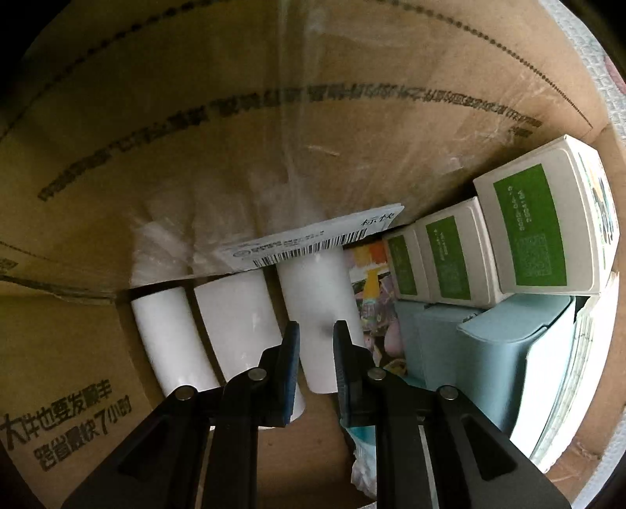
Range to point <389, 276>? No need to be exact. 17 cm.
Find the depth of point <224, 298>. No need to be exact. 15 cm.
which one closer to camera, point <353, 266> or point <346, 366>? Point <346, 366>.
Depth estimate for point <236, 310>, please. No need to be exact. 16 cm.
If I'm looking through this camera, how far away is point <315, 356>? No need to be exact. 15 cm.
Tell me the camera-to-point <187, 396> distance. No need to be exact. 6 cm.
